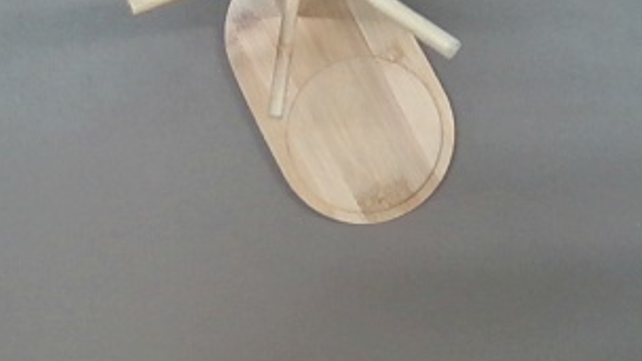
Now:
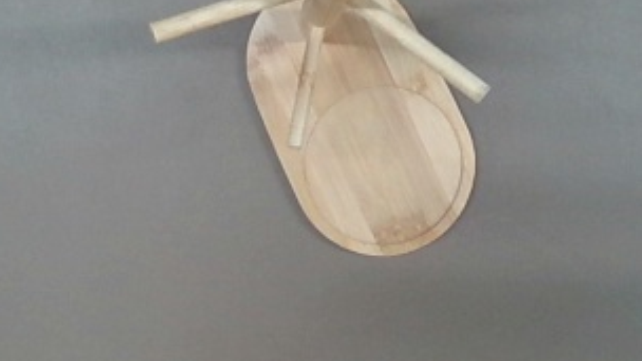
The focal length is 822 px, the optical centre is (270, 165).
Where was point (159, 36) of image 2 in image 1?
[136, 9]
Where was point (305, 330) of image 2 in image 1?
[295, 301]
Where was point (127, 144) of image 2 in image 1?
[111, 126]
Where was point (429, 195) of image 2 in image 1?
[411, 161]
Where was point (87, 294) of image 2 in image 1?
[79, 276]
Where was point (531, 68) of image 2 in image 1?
[504, 32]
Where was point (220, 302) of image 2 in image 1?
[211, 278]
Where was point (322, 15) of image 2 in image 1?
out of view
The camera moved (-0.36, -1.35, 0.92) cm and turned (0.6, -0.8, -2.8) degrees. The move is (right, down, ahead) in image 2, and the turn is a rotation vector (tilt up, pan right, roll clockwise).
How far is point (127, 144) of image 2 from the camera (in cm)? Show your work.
Match in image 1: (111, 126)
Lens distortion: small
Without the rotation = (111, 126) rotated by (-0.6, 0.8, 2.8) degrees = (125, 127)
Disparity in y = 127 − 144 = -17 px
Pixels from centre = 127 − 165 = -38 px
Depth = (focal length × move down − pixels from centre × move ahead) / disparity = (822 × (-1.35) − (-38) × 0.92) / (-17) = (-1109.7 − (-34.96)) / (-17) = -1074.74 / (-17) = 63.2 cm
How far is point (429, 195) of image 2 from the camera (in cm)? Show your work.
Match in image 1: (411, 161)
Lens distortion: small
Without the rotation = (411, 161) rotated by (-0.6, 0.8, 2.8) degrees = (423, 177)
Disparity in y = 177 − 195 = -18 px
Pixels from centre = 177 − 165 = 12 px
Depth = (focal length × move down − pixels from centre × move ahead) / disparity = (822 × (-1.35) − 12 × 0.92) / (-18) = (-1109.7 − 11.04) / (-18) = -1120.74 / (-18) = 62.3 cm
